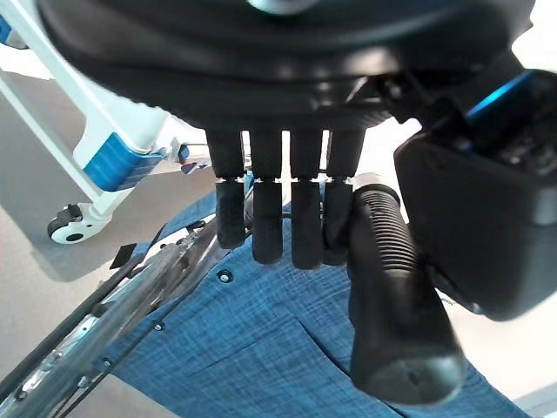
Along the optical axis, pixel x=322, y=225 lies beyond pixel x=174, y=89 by 5.2 centimetres.
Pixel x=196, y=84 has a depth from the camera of 6.3 centimetres.
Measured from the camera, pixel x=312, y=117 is 7.8 centimetres away.
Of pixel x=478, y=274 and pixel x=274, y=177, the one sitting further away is pixel x=274, y=177.
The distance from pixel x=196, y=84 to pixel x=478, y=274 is 7.9 centimetres.
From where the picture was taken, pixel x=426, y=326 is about 6.4 centimetres away.
